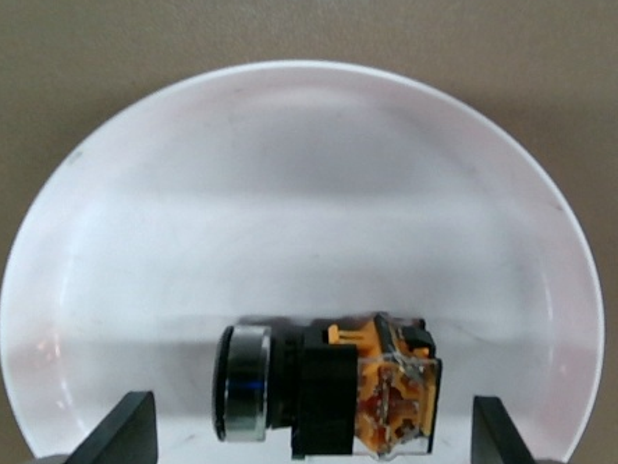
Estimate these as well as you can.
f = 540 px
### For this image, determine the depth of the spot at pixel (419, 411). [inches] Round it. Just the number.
6

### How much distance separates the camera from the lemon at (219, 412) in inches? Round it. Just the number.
lemon not visible

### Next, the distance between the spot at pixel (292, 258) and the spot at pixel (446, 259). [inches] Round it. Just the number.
2

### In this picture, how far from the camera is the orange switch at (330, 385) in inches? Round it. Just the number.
6

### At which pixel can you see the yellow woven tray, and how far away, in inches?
not in frame

